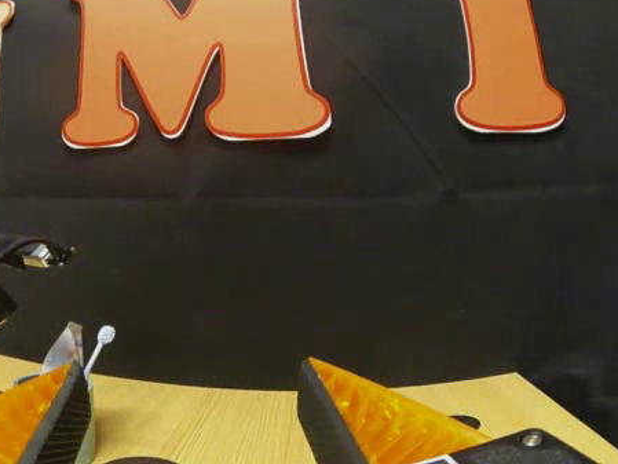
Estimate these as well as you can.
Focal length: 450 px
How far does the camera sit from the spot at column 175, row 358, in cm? About 56.5 centimeters.
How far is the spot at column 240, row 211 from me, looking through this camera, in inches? Its depth is about 20.4 inches.
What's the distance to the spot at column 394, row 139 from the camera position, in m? 0.481 meters, roughly.
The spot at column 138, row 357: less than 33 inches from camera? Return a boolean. true
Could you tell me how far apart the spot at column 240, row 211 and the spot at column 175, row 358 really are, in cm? I get 25.1 centimeters.
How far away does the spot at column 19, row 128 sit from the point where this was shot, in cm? The camera is 52.4 centimeters from the spot at column 19, row 128.
